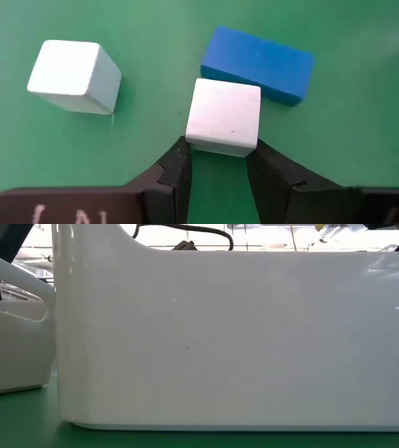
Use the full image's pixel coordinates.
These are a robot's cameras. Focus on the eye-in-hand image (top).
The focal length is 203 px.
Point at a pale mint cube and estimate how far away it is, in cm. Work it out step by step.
Location: (223, 117)
Edges: (218, 152), (228, 82)
Span in pixels = sqrt((228 - 218)**2 + (152 - 82)**2) = 71 px
Real span ~ 3.4 cm
Depth = focal length * real span / span in pixels = 203 * 3.4 / 71 = 9.7 cm
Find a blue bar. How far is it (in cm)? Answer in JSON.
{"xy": [257, 64], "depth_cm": 11.2}
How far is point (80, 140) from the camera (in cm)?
11.6
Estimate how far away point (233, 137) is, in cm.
8.7
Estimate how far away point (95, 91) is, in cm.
10.2
